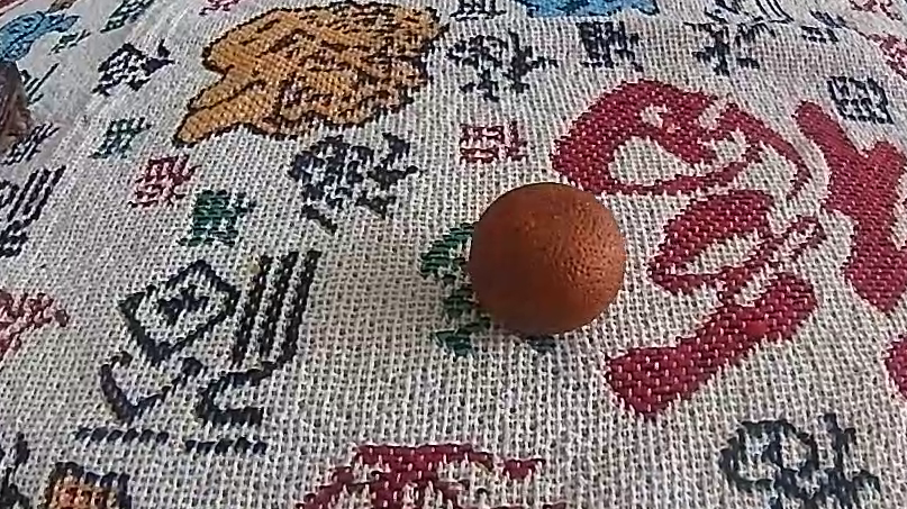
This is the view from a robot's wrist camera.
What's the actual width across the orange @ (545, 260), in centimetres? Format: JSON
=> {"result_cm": 3.2}
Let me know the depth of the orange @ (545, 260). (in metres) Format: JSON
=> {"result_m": 0.132}
